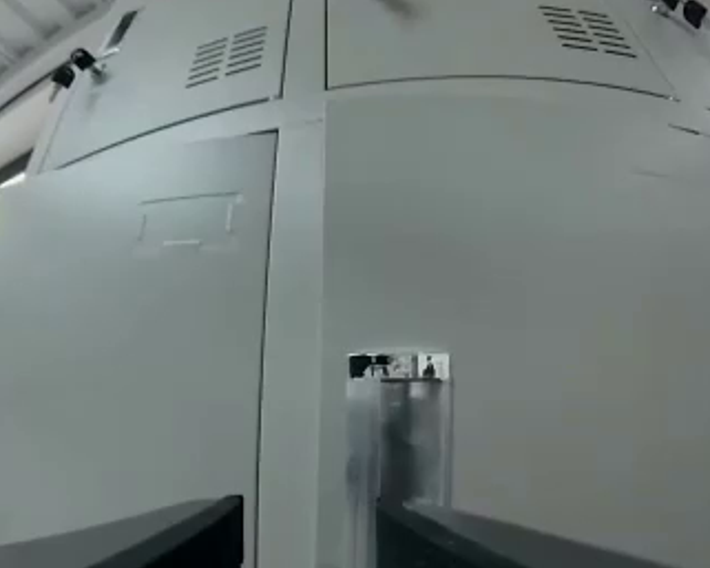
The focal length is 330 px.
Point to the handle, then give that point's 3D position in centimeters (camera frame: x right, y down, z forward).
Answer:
(397, 445), at (1.9, 6.9, 13.3)

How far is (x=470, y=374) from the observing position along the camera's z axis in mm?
142

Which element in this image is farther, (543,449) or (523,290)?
(523,290)

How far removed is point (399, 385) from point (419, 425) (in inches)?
0.76

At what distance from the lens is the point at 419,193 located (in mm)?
176

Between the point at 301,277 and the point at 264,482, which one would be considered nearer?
the point at 264,482

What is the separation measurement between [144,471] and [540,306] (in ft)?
0.71

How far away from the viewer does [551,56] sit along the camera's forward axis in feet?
0.67

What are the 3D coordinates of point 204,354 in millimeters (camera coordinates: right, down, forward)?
(-77, 35, 158)

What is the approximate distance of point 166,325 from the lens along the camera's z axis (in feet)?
0.54

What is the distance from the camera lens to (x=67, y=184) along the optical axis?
0.21 meters

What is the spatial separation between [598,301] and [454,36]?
20.3cm

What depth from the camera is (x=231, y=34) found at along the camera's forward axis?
0.26m

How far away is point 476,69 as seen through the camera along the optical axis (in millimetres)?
204

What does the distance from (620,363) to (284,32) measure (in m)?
0.32

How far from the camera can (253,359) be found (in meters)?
0.15

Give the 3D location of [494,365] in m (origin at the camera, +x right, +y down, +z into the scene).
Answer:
(0.062, 0.035, 0.142)

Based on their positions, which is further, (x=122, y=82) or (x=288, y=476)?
(x=122, y=82)
